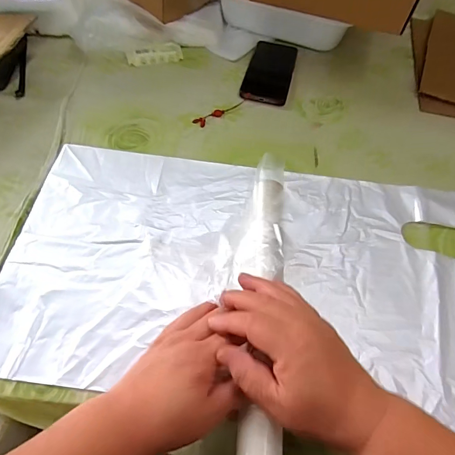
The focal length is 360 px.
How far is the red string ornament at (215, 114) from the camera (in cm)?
57.0
